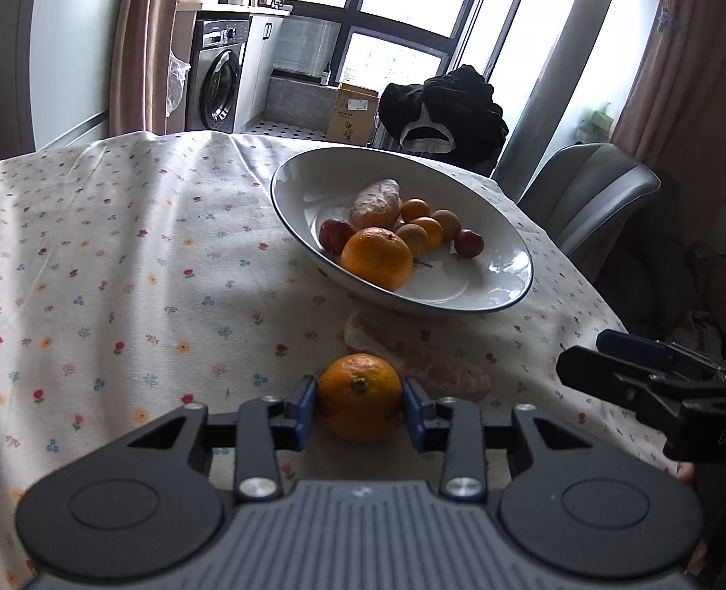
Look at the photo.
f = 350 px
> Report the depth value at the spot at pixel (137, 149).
Around 28.3 centimeters.
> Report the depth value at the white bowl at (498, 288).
Around 24.0 centimeters.
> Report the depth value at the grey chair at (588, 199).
Around 89.9 centimeters.
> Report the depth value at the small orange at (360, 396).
Around 12.9 centimeters.
